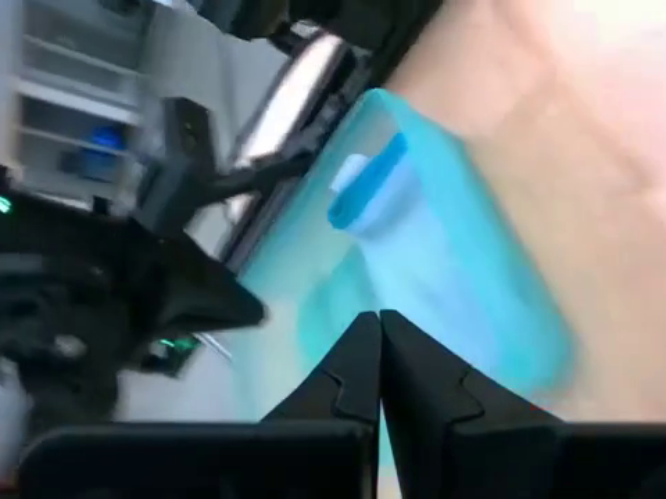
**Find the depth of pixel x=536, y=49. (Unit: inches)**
Somewhere near 10 inches.

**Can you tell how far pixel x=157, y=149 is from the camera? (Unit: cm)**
Roughly 16 centimeters from the viewpoint.

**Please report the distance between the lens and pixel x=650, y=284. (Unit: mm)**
It's 183 millimeters away.

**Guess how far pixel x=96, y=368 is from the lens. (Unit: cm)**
16 centimeters or so.

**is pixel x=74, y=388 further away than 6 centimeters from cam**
Yes

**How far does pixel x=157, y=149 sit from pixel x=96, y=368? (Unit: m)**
Just about 0.08 meters.

